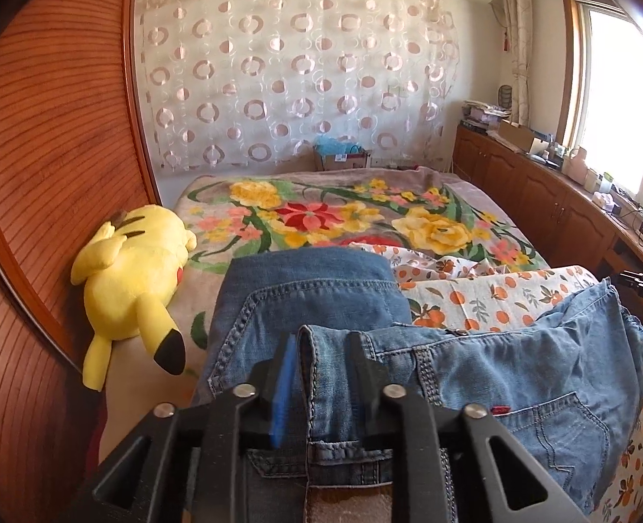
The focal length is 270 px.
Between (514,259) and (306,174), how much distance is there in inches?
36.74

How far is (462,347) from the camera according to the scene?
148 millimetres

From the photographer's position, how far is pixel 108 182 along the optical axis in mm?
558

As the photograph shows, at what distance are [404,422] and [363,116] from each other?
1.925 meters

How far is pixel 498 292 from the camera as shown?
0.947ft

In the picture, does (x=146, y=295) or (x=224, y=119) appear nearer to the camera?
(x=146, y=295)

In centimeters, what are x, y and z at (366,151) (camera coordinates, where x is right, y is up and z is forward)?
(32.0, 79.4, 178.5)

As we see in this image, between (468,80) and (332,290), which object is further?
(468,80)

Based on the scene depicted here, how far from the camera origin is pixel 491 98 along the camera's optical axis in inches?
62.24

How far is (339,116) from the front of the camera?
163.5 cm

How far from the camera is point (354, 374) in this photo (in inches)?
3.52

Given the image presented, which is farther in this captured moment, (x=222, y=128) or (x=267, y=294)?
(x=222, y=128)

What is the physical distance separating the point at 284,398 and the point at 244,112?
5.958 feet

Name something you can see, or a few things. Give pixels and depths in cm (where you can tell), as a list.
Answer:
- pants (479, 366): 14.2 cm
- plush blanket (327, 210): 94.2 cm
- bright window (617, 93)
- soft yellow plush toy (132, 279): 39.4 cm
- sheer curtain (292, 80): 142.0 cm

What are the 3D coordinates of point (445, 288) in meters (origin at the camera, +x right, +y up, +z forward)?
(0.148, -0.031, 0.294)

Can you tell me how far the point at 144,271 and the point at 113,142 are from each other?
0.495m

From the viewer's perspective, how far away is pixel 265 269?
0.220 m

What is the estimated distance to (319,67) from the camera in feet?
4.555
